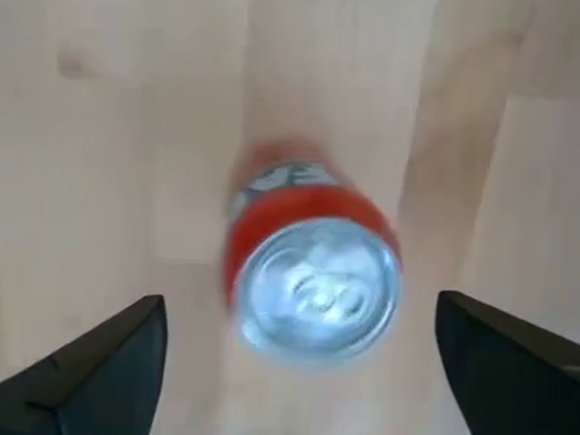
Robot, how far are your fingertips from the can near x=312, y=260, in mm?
44 mm

